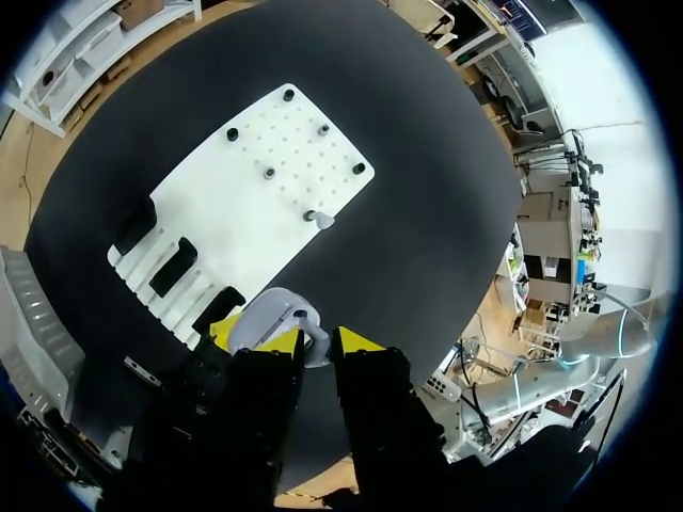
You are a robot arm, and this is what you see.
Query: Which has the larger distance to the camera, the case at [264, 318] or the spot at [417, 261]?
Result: That would be the spot at [417, 261].
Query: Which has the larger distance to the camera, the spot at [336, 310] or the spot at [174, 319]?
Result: That would be the spot at [336, 310].
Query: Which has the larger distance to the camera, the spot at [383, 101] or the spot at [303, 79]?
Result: That would be the spot at [383, 101].
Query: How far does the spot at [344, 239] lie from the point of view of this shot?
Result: Roughly 25.4 centimetres from the viewpoint.
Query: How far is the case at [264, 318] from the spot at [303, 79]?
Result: About 27.2 centimetres, straight-line.
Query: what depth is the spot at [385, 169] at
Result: It's roughly 26.6 centimetres from the lens.
